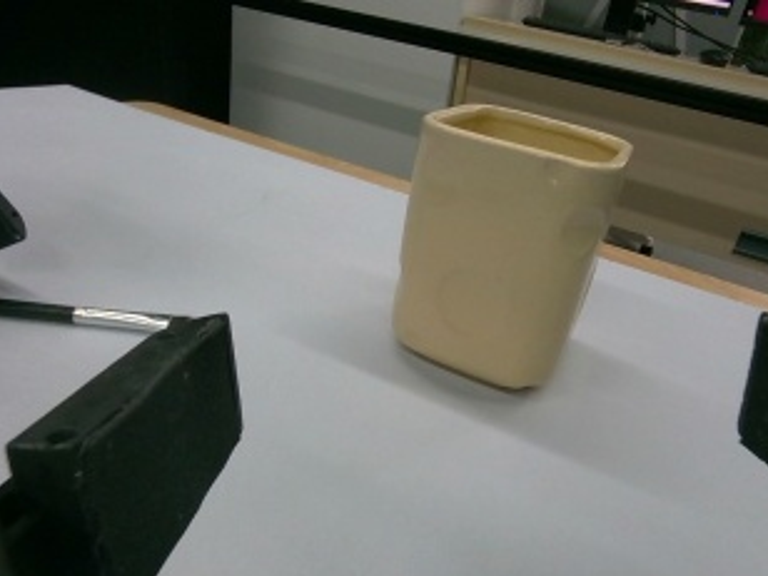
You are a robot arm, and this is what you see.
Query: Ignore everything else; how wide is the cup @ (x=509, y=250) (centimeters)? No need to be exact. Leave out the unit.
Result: 8
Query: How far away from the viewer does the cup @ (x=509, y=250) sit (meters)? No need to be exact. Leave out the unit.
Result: 0.21
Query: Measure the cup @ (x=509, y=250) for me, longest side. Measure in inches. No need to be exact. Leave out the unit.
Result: 5
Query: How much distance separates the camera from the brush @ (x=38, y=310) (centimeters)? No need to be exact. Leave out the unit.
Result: 23
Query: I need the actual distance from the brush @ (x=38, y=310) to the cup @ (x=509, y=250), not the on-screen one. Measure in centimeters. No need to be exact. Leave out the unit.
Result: 20
